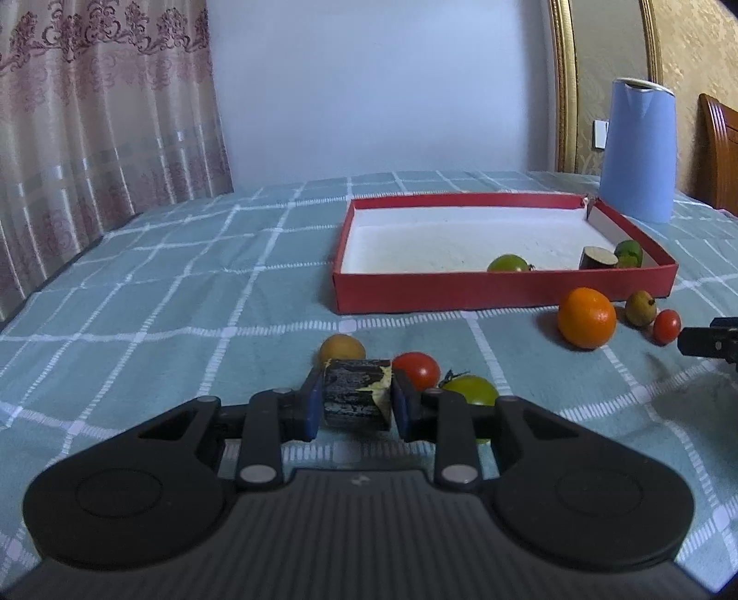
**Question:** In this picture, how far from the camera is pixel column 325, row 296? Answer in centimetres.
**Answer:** 27.9 cm.

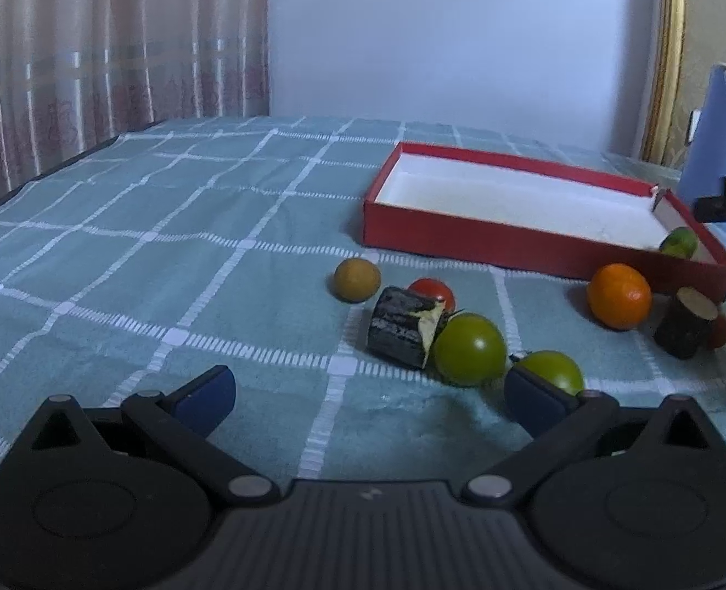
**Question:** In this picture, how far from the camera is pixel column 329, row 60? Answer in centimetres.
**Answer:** 114.9 cm.

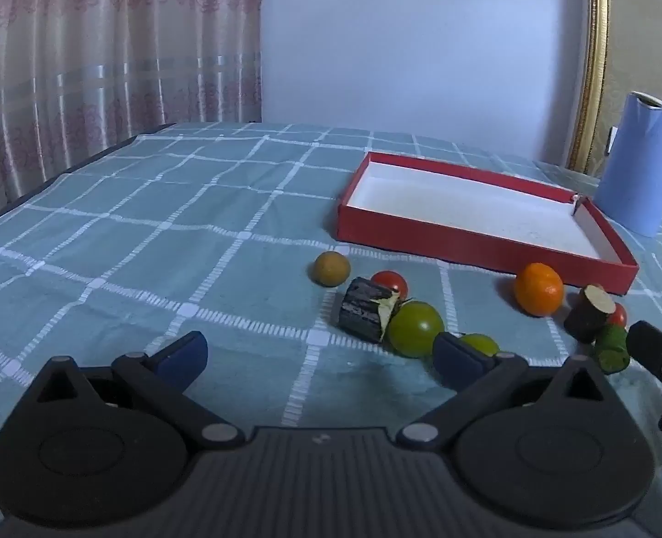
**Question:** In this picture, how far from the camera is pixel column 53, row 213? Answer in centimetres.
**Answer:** 32.1 cm.

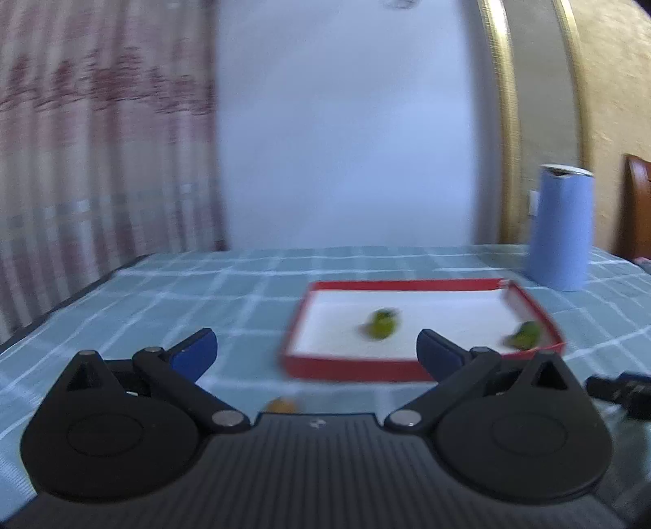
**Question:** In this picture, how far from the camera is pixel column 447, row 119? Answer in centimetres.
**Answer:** 99.5 cm.

